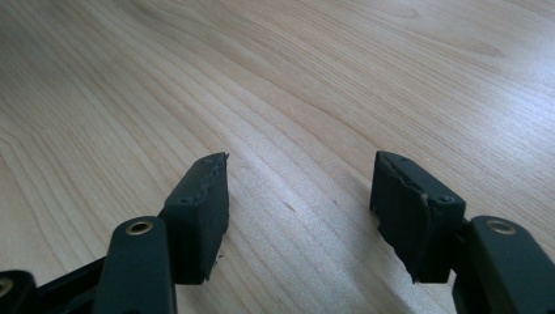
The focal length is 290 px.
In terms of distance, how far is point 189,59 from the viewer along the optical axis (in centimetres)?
15.7

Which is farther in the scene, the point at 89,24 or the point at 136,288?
the point at 89,24

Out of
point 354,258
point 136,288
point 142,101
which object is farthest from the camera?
point 142,101

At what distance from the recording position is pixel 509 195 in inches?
4.41

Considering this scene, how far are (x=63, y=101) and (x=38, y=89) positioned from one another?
1.8cm

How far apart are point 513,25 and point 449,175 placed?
12.0 centimetres

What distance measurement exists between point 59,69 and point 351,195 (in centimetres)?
16.7

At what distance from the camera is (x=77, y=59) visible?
0.16m

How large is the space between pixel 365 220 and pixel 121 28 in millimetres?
178

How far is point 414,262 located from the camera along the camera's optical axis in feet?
0.24

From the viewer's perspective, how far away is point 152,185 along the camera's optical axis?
11.8cm

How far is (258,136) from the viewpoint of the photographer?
0.424 ft

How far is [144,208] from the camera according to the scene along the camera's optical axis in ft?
0.37

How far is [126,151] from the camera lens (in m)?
0.13

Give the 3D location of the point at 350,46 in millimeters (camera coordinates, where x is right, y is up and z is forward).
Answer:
(41, 62, 160)

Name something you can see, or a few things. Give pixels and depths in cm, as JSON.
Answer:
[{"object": "table", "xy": [275, 79], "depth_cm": 14.7}]

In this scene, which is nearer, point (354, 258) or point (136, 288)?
point (136, 288)

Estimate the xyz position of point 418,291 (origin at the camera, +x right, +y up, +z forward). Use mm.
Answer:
(47, -45, 95)
